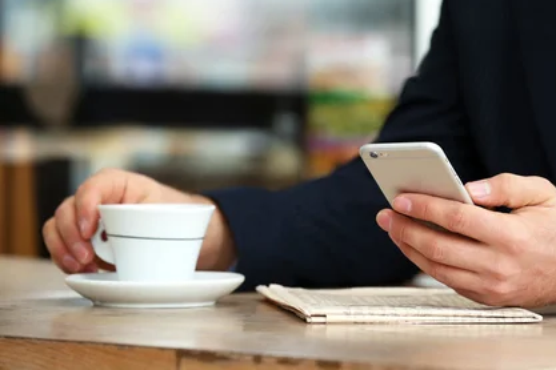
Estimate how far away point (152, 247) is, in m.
1.856
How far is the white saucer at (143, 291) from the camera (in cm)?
182.2
